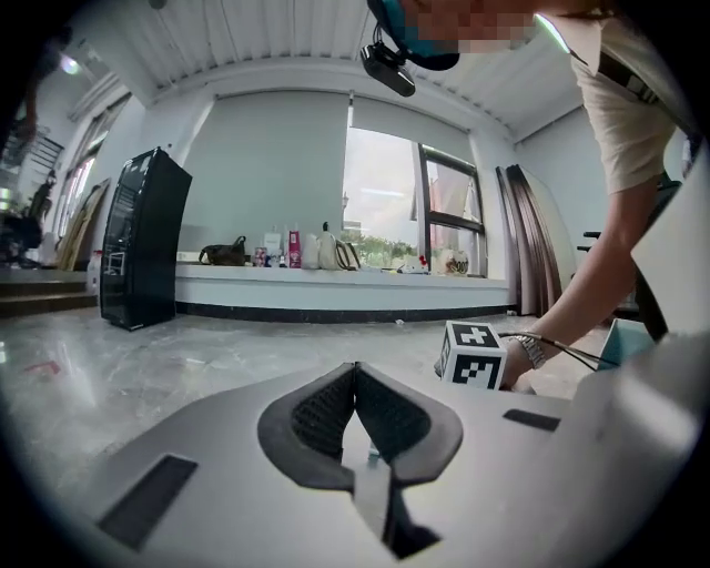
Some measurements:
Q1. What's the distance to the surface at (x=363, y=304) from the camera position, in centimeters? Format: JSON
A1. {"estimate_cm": 119.7}

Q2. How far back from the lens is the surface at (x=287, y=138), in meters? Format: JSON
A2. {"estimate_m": 1.300}

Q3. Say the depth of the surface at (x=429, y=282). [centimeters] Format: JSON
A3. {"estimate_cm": 127.3}

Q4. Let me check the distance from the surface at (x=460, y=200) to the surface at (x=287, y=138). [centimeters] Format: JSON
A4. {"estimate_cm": 210.1}

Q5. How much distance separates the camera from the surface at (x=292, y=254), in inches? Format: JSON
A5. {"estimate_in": 46.0}

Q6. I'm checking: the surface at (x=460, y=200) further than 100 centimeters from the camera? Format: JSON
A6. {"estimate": true}

